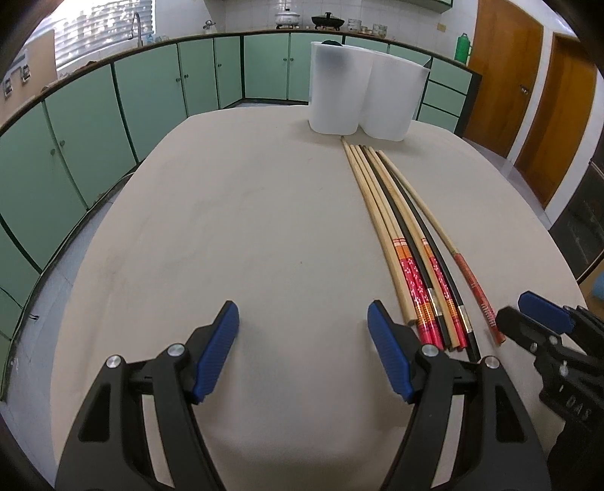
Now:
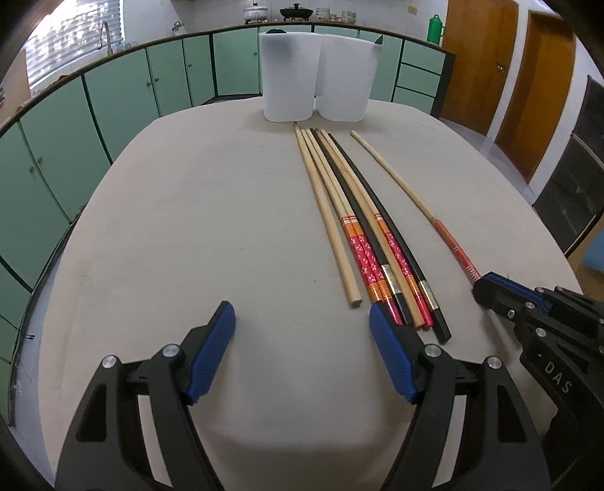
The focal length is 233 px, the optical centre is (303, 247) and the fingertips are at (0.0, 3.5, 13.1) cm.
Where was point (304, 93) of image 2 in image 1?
[352, 109]
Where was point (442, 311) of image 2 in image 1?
[475, 334]
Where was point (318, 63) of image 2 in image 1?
[368, 80]
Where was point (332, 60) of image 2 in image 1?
[381, 78]
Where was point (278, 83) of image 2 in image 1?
[328, 96]
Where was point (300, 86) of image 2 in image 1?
[349, 101]
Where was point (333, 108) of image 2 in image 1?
[376, 126]
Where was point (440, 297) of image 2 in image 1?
[473, 322]
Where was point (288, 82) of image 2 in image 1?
[338, 96]
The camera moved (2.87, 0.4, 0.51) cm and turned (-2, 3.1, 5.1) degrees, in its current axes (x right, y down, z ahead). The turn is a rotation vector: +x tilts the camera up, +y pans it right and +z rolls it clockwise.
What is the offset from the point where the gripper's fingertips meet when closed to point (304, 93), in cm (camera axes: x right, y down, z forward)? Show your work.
Match in image 1: (352, 109)
Lens distortion: too large to triangulate
Depth ≈ 23.7 cm
Right of the camera ≈ 0.1 cm
Down from the camera ≈ -18.6 cm
From the fingertips = (right, down, depth) − fingertips = (0.1, -18.6, 23.7) − (0.0, 3.5, 13.1) = (0.1, -22.1, 10.6) cm
Would the fingertips close on that exact spot? no
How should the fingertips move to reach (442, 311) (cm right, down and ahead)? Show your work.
Match in image 1: (475, 334)
Lens distortion: too large to triangulate
Depth ≈ 11.7 cm
Right of the camera ≈ 8.3 cm
Down from the camera ≈ 3.8 cm
From the fingertips = (right, down, depth) − fingertips = (8.3, 3.8, 11.7) − (0.0, 3.5, 13.1) = (8.3, 0.3, -1.4) cm
Would the fingertips close on that exact spot? no
